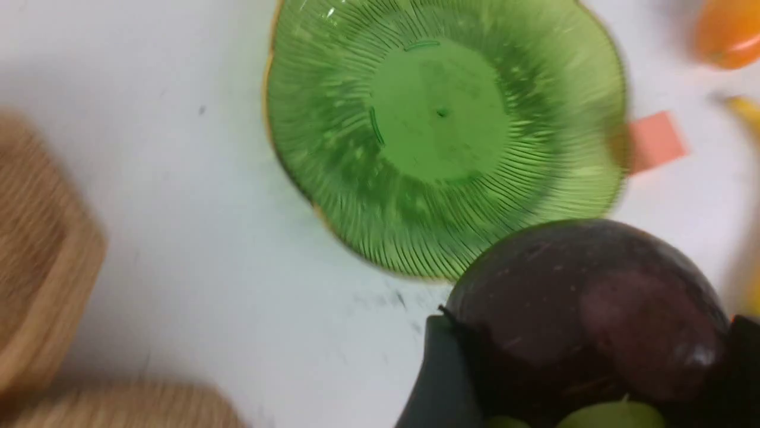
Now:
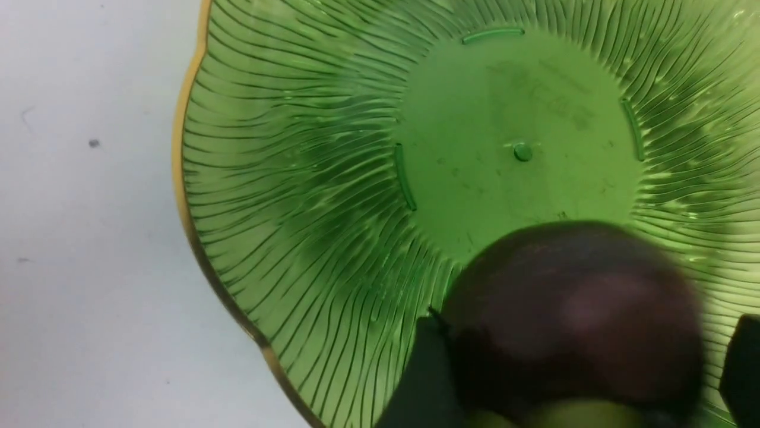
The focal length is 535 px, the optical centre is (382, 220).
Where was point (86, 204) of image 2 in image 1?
[201, 145]
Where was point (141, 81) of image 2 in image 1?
[226, 70]
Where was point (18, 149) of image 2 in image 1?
[157, 114]
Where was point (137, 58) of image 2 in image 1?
[222, 56]
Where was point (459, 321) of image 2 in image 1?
on the gripper
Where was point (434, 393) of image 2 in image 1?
on the gripper
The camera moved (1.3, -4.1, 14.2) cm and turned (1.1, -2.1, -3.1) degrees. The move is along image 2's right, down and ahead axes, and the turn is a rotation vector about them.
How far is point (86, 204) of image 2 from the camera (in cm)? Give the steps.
Match in image 1: (201, 145)
Lens distortion: small
Corrected for the turn = (201, 145) rotated by (-1.1, 2.1, 3.1) degrees = (227, 147)
Disparity in x = 227 - 86 = 141 px
Pixels from centre = 227 - 382 = -155 px
Depth = (focal length × move right - pixels from centre × move ahead) / disparity = (535 × 1.3 - (-155) × 14.2) / 141 = (695.5 - (-2201)) / 141 = 2896.5 / 141 = 20.5 cm
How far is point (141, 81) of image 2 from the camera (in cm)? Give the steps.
Match in image 1: (226, 70)
Lens distortion: small
Corrected for the turn = (226, 70) rotated by (-1.1, 2.1, 3.1) degrees = (256, 75)
Disparity in x = 256 - 141 = 115 px
Pixels from centre = 256 - 382 = -126 px
Depth = (focal length × move right - pixels from centre × move ahead) / disparity = (535 × 1.3 - (-126) × 14.2) / 115 = (695.5 - (-1789.2)) / 115 = 2484.7 / 115 = 21.6 cm
